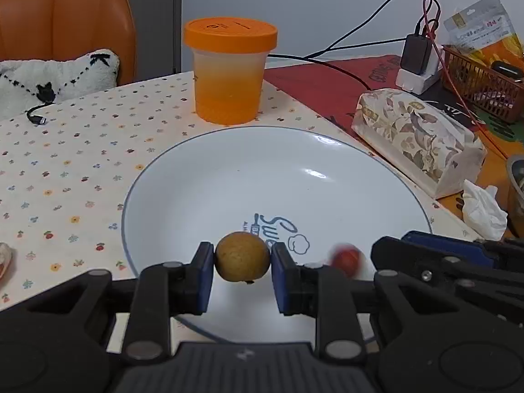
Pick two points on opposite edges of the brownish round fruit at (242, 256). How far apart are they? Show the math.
Physical span ≈ 2.1 cm
Edges: (242, 232), (242, 281)
Apparent span = 281 - 232 = 49 px
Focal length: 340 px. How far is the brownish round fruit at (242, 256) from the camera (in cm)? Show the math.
Distance from the camera = focal length · physical span / apparent span = 340 · 2.1 / 49 = 14.6 cm
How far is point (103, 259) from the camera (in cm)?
21.6
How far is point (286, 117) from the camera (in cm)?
39.8
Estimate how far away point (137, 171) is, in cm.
29.7
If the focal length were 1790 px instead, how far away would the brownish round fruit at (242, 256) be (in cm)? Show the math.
Distance from the camera = focal length · physical span / apparent span = 1790 · 2.1 / 49 = 76.7 cm
